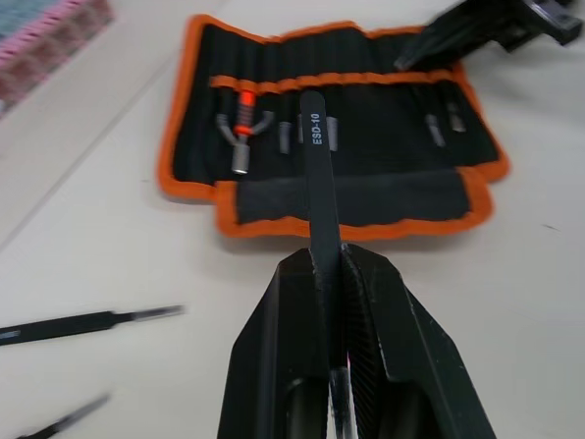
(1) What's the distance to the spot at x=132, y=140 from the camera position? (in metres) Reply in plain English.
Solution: Seen from the camera, the spot at x=132, y=140 lies at a depth of 0.274 m.
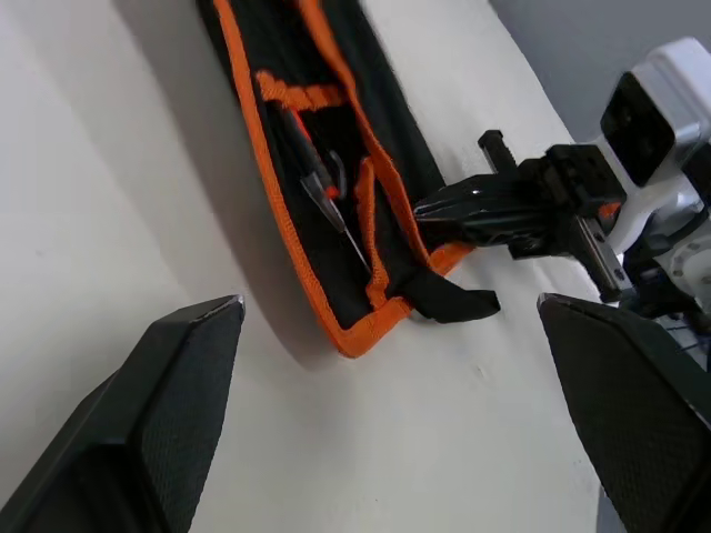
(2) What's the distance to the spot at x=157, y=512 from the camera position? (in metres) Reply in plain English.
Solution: Seen from the camera, the spot at x=157, y=512 lies at a depth of 0.060 m.
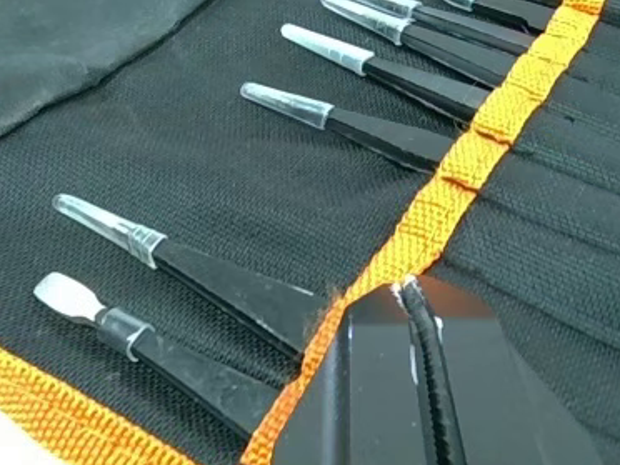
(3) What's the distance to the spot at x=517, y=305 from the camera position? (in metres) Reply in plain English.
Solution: Seen from the camera, the spot at x=517, y=305 lies at a depth of 0.111 m.
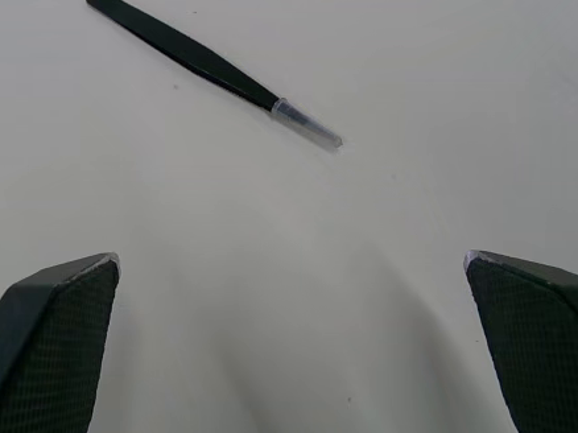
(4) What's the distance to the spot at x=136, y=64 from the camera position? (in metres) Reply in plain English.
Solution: Seen from the camera, the spot at x=136, y=64 lies at a depth of 0.171 m.
